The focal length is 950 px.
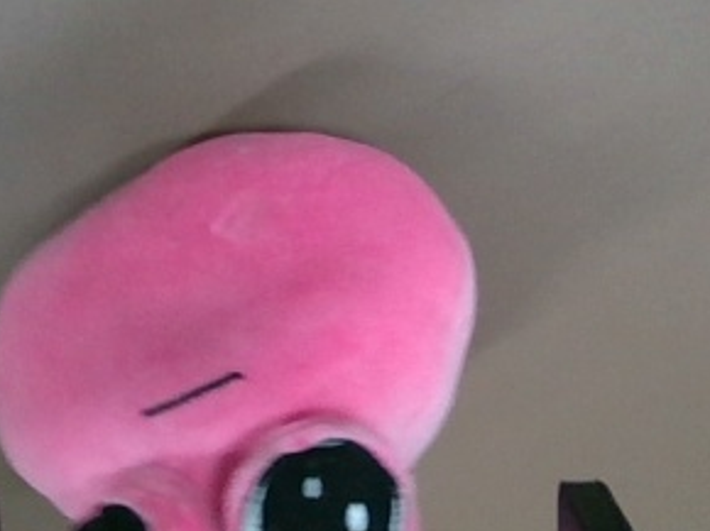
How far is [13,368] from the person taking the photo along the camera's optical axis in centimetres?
34.2

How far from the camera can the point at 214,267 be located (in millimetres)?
316

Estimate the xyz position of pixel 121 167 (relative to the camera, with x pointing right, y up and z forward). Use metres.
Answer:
(-0.103, 0.043, 0.412)

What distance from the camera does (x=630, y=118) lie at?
428mm

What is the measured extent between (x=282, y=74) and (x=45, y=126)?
0.104m

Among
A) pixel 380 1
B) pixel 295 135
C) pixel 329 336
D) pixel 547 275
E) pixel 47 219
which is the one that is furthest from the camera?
pixel 547 275

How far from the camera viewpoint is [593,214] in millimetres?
447

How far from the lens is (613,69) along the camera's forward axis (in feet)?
1.365

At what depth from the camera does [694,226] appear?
456 millimetres

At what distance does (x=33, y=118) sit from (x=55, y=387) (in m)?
0.134

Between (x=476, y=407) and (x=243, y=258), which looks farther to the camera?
(x=476, y=407)

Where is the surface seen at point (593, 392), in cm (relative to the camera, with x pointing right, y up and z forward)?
(12.1, -6.3, 49.1)

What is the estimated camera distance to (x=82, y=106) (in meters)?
0.398

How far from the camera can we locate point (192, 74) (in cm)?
39.7

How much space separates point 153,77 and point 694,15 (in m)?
0.238

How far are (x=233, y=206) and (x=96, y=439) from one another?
0.088 m

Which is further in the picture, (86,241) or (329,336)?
(86,241)

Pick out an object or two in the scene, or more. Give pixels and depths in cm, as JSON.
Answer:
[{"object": "toy", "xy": [241, 329], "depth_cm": 31.0}]
